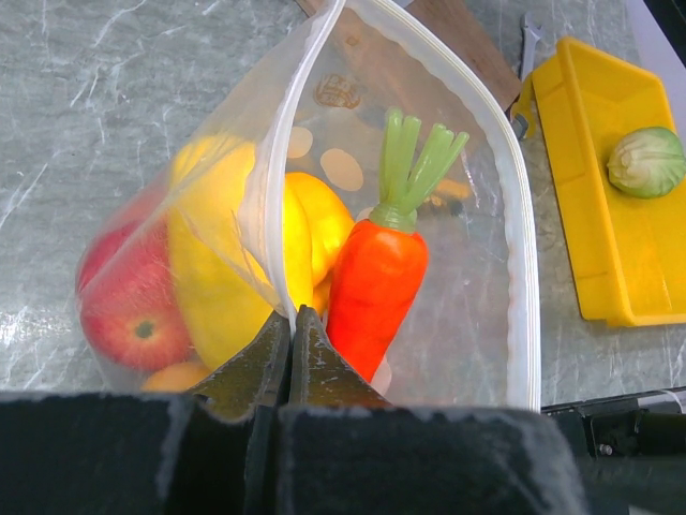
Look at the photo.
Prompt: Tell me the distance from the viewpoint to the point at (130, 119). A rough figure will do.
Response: 35 cm

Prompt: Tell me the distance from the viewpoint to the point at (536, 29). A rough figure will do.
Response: 69 cm

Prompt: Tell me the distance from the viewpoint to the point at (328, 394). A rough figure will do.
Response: 8 cm

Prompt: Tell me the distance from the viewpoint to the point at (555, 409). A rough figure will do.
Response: 52 cm

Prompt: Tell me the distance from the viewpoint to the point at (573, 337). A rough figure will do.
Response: 56 cm

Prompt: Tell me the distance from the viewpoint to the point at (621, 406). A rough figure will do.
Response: 57 cm

